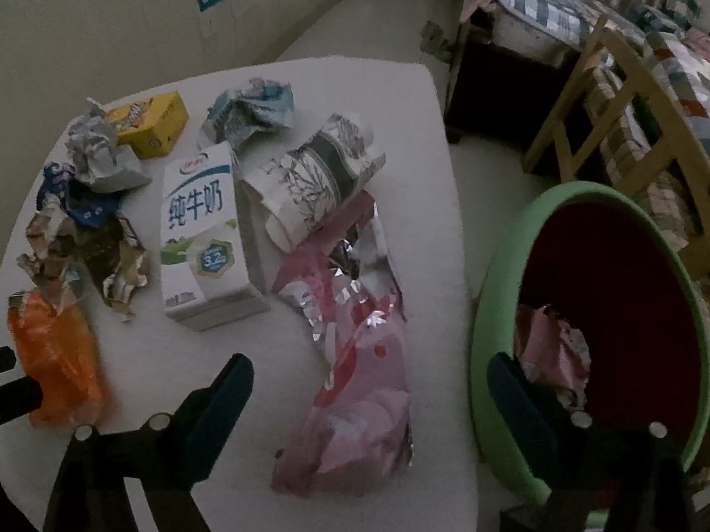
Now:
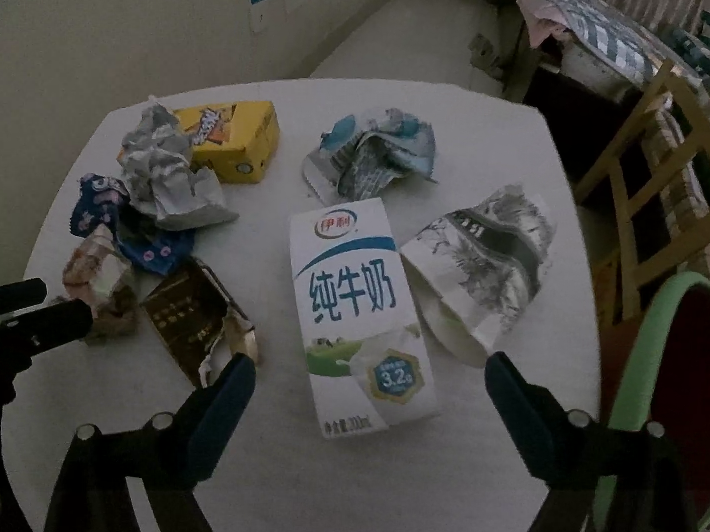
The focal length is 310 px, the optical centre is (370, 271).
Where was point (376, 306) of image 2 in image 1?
[208, 211]
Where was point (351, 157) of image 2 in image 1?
[223, 120]
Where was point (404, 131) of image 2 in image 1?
[267, 94]
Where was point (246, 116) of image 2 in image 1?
[157, 104]
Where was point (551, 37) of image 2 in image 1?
[479, 9]
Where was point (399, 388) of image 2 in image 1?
[216, 266]
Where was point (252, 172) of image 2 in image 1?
[161, 145]
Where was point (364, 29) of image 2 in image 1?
[317, 26]
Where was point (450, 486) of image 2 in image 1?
[291, 388]
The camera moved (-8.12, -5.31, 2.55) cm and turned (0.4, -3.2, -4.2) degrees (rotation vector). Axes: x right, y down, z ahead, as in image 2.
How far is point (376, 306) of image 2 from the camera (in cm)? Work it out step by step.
Match in image 1: (208, 211)
Lens distortion: too large to triangulate
Estimated depth ~ 13.3 cm
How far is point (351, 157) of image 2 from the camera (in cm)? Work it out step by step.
Match in image 1: (223, 120)
Lens distortion: too large to triangulate
Estimated depth ~ 18.2 cm
